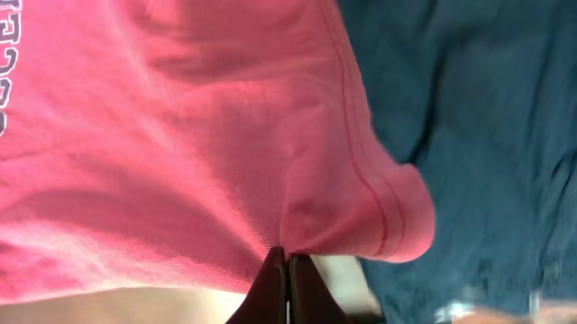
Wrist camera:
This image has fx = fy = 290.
Is it pixel (x=508, y=165) or pixel (x=266, y=284) that's farther from the camera?
Pixel (x=508, y=165)
From where the camera stands, is pixel (x=274, y=293) or pixel (x=470, y=221) closer?
Pixel (x=274, y=293)
please estimate depth for pixel (x=431, y=154)
Approximately 30.6 cm
Estimate, in the real 3D scene, the distance from pixel (x=532, y=86) to pixel (x=560, y=249).
Approximately 19.9 cm
Say whether pixel (x=560, y=249) sits closer to the lens than pixel (x=532, y=86) does. (Y/N)
N
What distance separates pixel (x=266, y=284) from pixel (x=508, y=165)?
Approximately 33.9 cm
Tell me the distance between pixel (x=274, y=293) and pixel (x=431, y=154).
Approximately 28.9 cm
